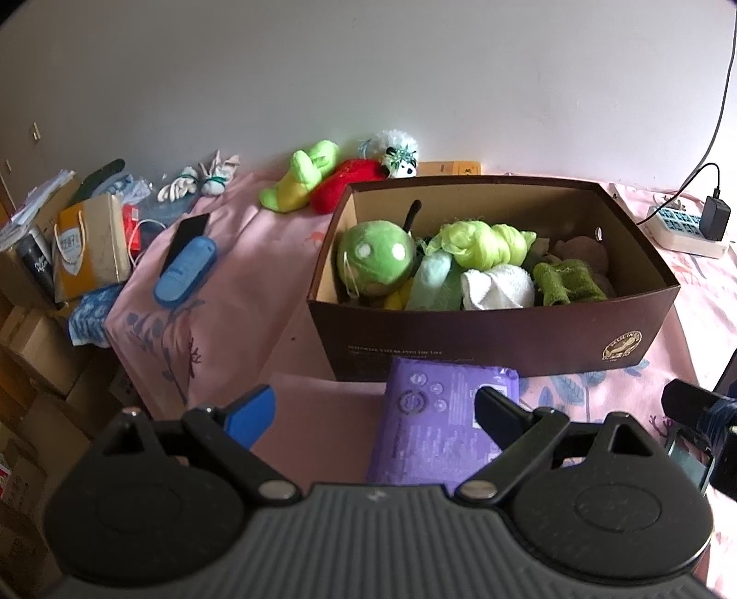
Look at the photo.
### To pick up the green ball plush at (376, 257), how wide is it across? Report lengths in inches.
About 3.0 in across.

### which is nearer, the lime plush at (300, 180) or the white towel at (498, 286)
The white towel is nearer the lens.

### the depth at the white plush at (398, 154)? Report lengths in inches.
Around 23.3 in.

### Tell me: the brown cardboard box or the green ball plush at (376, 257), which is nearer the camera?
The brown cardboard box is closer to the camera.

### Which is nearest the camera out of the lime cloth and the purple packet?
The closer one is the purple packet.

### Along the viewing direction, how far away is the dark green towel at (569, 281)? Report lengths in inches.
Approximately 11.2 in.

